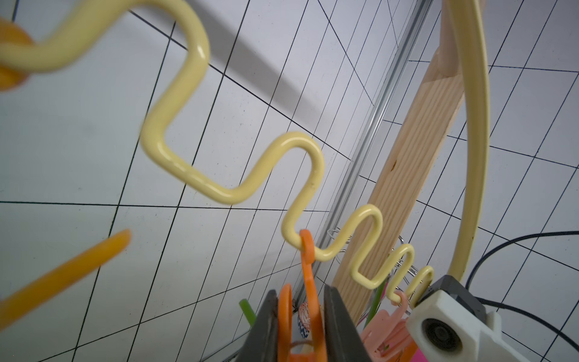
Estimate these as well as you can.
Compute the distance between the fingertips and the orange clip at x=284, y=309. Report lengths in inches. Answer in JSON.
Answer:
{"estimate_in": 0.6}
